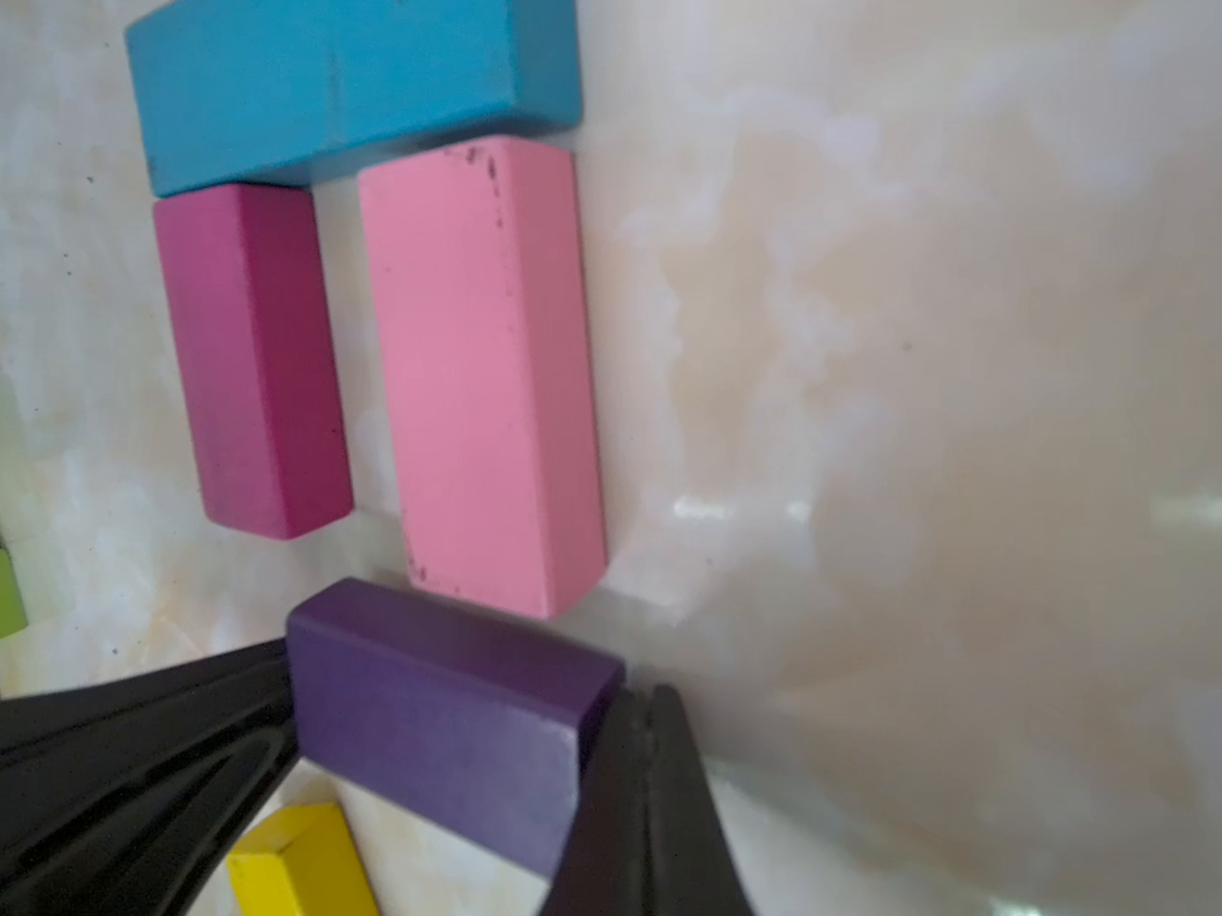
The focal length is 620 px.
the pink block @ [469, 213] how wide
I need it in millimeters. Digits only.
30

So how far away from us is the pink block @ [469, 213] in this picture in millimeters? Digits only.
78

